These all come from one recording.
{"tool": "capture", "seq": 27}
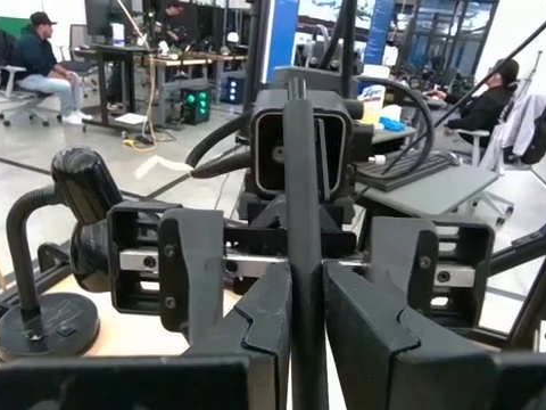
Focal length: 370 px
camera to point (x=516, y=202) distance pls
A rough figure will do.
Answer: ~365 centimetres.
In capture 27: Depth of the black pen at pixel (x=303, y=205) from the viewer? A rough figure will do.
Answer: ~11 centimetres.
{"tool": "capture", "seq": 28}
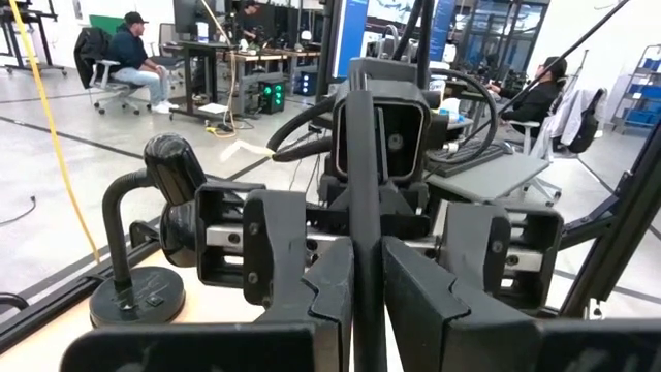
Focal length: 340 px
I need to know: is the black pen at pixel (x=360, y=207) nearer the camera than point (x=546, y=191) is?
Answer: Yes.
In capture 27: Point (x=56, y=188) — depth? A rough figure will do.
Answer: ~40 centimetres.
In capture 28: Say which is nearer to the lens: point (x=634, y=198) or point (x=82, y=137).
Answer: Point (x=634, y=198).
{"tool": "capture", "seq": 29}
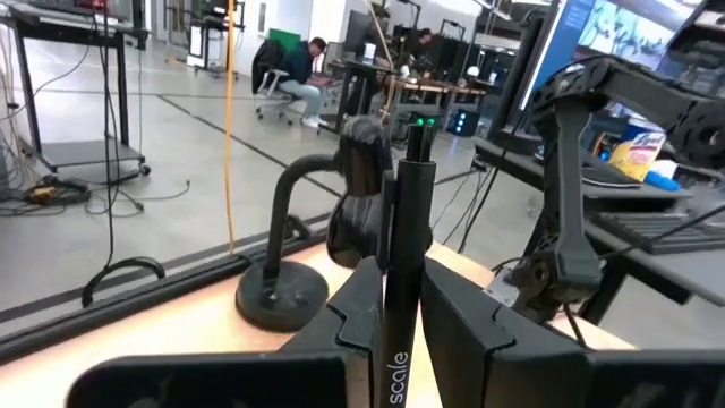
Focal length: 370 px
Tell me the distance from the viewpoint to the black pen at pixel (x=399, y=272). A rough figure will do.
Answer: ~10 centimetres.
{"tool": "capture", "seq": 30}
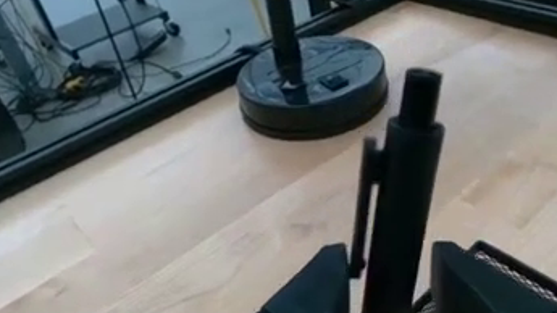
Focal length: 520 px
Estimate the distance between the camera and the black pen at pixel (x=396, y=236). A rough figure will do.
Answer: ~10 centimetres.
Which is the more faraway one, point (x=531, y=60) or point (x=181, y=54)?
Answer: Point (x=181, y=54).
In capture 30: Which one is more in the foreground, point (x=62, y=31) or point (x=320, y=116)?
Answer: Point (x=320, y=116).
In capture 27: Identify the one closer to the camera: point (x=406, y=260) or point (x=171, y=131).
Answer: Point (x=406, y=260).
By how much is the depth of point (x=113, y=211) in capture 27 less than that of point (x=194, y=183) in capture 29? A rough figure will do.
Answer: 254 centimetres.
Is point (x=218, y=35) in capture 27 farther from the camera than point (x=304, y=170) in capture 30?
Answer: Yes.
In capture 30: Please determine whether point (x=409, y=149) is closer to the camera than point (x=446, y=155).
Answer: Yes.
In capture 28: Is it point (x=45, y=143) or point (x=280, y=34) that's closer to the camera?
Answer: Point (x=45, y=143).
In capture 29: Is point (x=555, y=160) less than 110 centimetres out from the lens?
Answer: Yes.
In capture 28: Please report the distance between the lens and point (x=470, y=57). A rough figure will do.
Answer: ~537 centimetres.
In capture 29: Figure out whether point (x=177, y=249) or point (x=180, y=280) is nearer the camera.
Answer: Point (x=180, y=280).
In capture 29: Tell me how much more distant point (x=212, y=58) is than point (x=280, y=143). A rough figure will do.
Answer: ~214 centimetres.
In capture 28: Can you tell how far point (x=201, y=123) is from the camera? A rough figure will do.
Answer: ~432 centimetres.
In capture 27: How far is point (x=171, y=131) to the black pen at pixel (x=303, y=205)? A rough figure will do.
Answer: ~481 centimetres.
